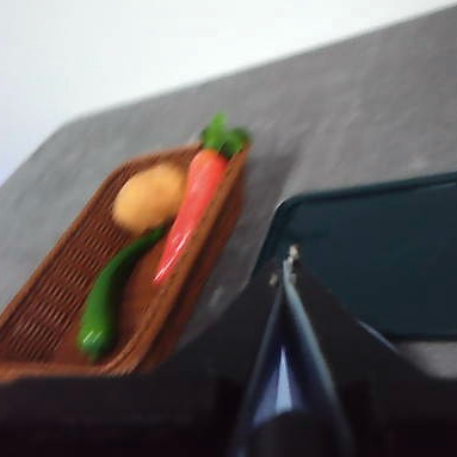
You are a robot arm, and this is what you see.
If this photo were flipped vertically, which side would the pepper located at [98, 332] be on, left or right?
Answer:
left
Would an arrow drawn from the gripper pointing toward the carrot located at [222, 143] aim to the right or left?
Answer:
left
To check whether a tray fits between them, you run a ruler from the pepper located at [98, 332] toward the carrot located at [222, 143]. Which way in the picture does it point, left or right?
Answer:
right
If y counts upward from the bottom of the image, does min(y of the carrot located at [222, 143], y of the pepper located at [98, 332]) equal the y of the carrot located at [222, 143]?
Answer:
no
